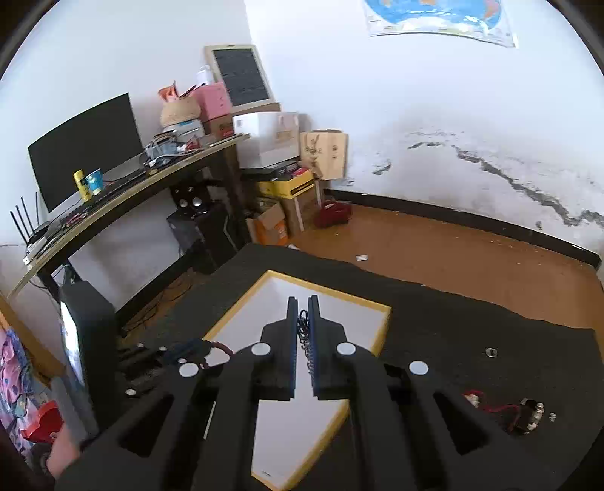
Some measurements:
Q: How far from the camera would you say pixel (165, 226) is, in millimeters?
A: ~1230 millimeters.
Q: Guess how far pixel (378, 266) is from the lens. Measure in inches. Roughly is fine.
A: ~47 inches.
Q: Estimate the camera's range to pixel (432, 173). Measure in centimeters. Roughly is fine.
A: ~128 centimeters.
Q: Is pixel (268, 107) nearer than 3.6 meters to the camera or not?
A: Yep.
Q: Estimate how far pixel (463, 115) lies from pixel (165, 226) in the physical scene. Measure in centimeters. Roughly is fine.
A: ~191 centimeters.
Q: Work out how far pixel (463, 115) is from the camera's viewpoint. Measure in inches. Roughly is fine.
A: ~37 inches.
